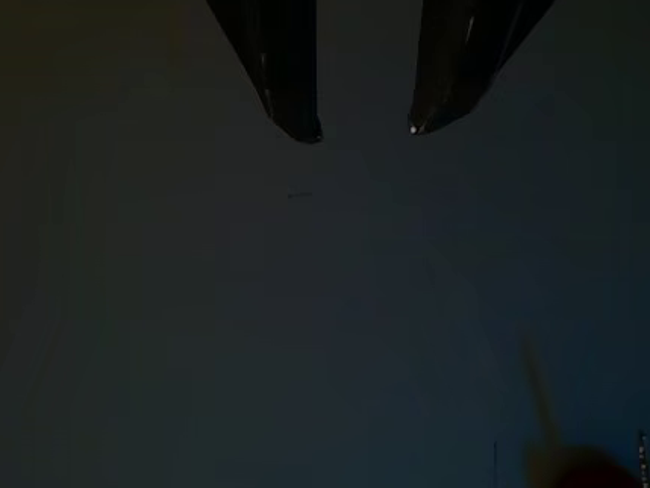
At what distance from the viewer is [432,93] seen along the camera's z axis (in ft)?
0.297

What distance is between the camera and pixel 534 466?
0.874 ft

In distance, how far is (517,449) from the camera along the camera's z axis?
0.267 m

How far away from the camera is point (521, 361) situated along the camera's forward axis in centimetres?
27.2

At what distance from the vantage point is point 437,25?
0.285 feet
